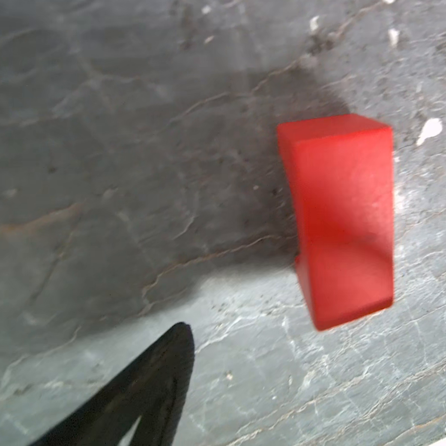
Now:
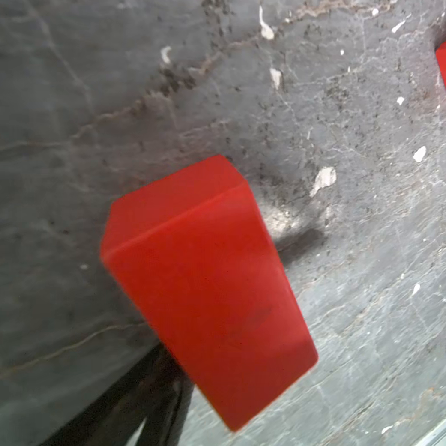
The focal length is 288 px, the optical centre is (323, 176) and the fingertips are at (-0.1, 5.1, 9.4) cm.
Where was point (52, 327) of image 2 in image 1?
[235, 229]
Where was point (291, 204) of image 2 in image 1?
[401, 151]
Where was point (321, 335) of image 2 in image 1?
[420, 275]
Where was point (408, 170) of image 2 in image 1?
out of view
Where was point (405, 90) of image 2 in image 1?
out of view
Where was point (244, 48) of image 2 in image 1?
[370, 13]
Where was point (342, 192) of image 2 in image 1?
out of view
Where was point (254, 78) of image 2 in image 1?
[377, 38]
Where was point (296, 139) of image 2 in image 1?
[408, 92]
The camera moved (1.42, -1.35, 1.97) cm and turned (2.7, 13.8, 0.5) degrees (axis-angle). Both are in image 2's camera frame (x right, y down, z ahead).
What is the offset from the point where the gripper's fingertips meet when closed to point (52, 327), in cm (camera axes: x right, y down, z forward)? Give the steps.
Match in image 1: (235, 229)
Lens distortion: small
With the camera's turn undone = (235, 229) rotated by (-2.7, -13.8, -0.5) degrees = (150, 251)
Shift in x = 150 - 52 = 98 px
Pixels from centre = 150 - 323 = -173 px
Depth = (focal length · move right - pixels from centre · move ahead) / shift = (288 · 1.42 - (-173) · 1.97) / 98 = (408.96 - (-340.81)) / 98 = 749.77 / 98 = 7.7 cm
Right of the camera ≈ -7.2 cm
Down from the camera ≈ 3.8 cm
Offset = (right, down, depth) - fingertips = (-7.2, 3.8, 7.7) - (-0.1, 5.1, 9.4) = (-7.1, -1.3, -1.7) cm
Would the fingertips close on that exact spot? no
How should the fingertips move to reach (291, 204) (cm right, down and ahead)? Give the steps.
Match in image 1: (401, 151)
Lens distortion: small
With the camera's turn undone = (401, 151) rotated by (-2.7, -13.8, -0.5) degrees = (330, 165)
Shift in x = 330 - 291 = 39 px
Pixels from centre = 330 - 323 = 7 px
Depth = (focal length · move right - pixels from centre · move ahead) / shift = (288 · 1.42 - 7 · 1.97) / 39 = (408.96 - 13.79) / 39 = 395.17 / 39 = 10.1 cm
Right of the camera = (x - centre x) · depth / focal length = (291 - 323) · 10.1 / 288 = -1.1 cm
Down from the camera = (y - centre y) · depth / focal length = (204 - 176) · 10.1 / 288 = 1.0 cm
Offset = (right, down, depth) - fingertips = (-1.1, 1.0, 10.1) - (-0.1, 5.1, 9.4) = (-1.0, -4.1, 0.7) cm
Would the fingertips close on that exact spot? no
